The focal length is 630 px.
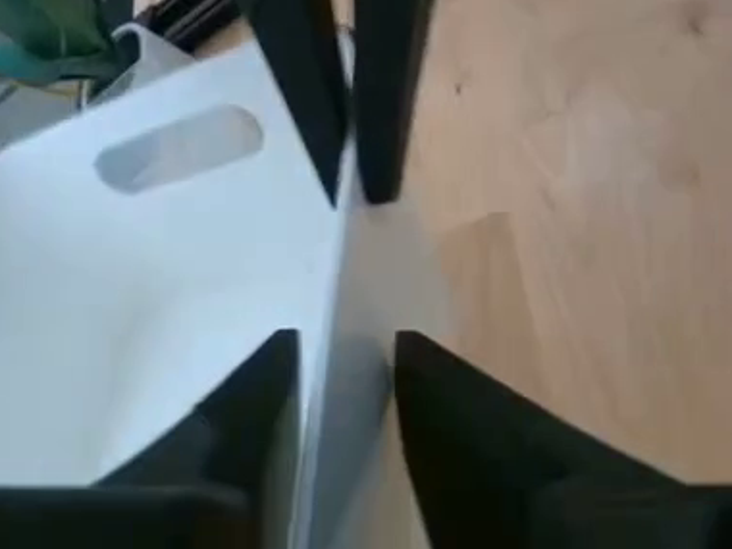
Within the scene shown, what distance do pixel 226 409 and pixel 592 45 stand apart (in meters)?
0.35

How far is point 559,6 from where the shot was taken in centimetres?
37.7

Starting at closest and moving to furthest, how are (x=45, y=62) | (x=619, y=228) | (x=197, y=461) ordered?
1. (x=197, y=461)
2. (x=619, y=228)
3. (x=45, y=62)

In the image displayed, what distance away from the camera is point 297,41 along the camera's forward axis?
105 mm

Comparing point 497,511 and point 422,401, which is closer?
point 497,511

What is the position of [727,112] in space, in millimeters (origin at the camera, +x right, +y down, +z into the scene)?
(169, -77, 312)

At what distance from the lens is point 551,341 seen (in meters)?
0.33

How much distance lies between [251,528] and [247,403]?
0.066 ft

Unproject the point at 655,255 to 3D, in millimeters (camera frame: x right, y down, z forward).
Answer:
(137, -10, 316)

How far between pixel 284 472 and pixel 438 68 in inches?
14.97

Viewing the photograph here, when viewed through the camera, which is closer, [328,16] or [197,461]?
[197,461]

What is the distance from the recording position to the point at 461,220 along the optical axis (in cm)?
38.2

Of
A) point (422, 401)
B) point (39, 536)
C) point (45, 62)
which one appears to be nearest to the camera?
point (39, 536)

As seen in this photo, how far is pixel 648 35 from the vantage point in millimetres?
343

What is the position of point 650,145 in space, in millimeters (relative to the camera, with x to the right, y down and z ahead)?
(141, -65, 329)

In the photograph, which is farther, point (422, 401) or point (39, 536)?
point (422, 401)

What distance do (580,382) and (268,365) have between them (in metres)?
0.26

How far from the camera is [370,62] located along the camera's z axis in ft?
0.34

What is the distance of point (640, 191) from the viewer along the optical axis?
32.7 cm

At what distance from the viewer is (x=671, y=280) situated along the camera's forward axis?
310 mm

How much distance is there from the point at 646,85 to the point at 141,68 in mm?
381

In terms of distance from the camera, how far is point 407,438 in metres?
0.10

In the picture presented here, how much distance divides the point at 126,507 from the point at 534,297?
32.7 centimetres
